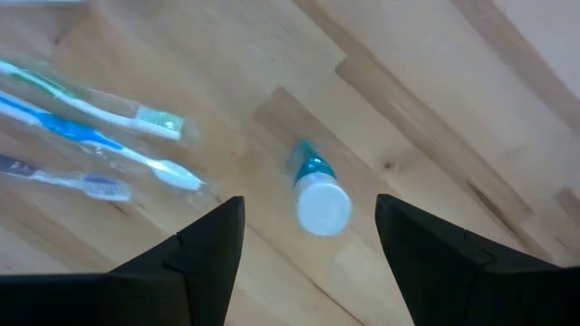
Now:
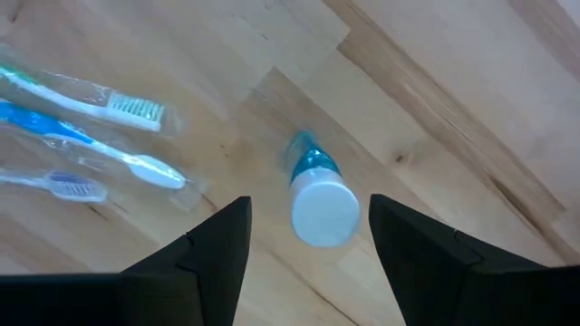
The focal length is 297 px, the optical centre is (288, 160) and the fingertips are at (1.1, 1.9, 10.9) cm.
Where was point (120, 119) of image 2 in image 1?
[146, 129]
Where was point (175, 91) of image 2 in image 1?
[193, 106]
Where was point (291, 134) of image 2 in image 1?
[293, 143]
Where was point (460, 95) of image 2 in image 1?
[442, 113]
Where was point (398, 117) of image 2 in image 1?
[387, 130]
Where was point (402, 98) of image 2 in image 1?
[391, 114]
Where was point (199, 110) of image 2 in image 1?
[214, 122]
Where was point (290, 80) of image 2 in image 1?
[294, 97]
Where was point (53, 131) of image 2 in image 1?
[88, 139]
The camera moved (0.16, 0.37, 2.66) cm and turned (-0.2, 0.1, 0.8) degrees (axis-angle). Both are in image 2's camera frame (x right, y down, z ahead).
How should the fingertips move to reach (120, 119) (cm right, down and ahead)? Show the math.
In image 1: (146, 129)
Lens distortion: small
With the camera's turn undone = (146, 129) rotated by (0.2, -0.1, -0.8) degrees = (145, 130)
Disparity in x = 145 − 120 = 25 px
Pixels from centre = 145 − 288 = -143 px
Depth = (focal length × move right − pixels from centre × move ahead) / disparity = (297 × 0.16 − (-143) × 2.66) / 25 = (47.52 − (-380.38)) / 25 = 427.9 / 25 = 17.1 cm
Right of the camera = (x − centre x) × depth / focal length = (120 − 288) × 17.1 / 297 = -9.7 cm
Down from the camera = (y − centre y) × depth / focal length = (119 − 160) × 17.1 / 297 = -2.4 cm
From the fingertips = (right, down, depth) − fingertips = (-9.7, -2.4, 17.1) − (1.1, 1.9, 10.9) = (-10.8, -4.3, 6.2) cm
Would closing now pinch that exact spot? no
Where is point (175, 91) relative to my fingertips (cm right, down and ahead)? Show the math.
In image 1: (193, 106)
Lens distortion: small
With the camera's turn undone = (193, 106) rotated by (0.2, -0.1, -0.8) degrees = (192, 106)
Disparity in x = 192 − 175 = 17 px
Pixels from centre = 192 − 288 = -96 px
Depth = (focal length × move right − pixels from centre × move ahead) / disparity = (297 × 0.16 − (-96) × 2.66) / 17 = (47.52 − (-255.36)) / 17 = 302.88 / 17 = 17.8 cm
Right of the camera = (x − centre x) × depth / focal length = (175 − 288) × 17.8 / 297 = -6.8 cm
Down from the camera = (y − centre y) × depth / focal length = (91 − 160) × 17.8 / 297 = -4.1 cm
From the fingertips = (right, down, depth) − fingertips = (-6.8, -4.1, 17.8) − (1.1, 1.9, 10.9) = (-7.9, -6.0, 6.9) cm
Would closing now pinch that exact spot? no
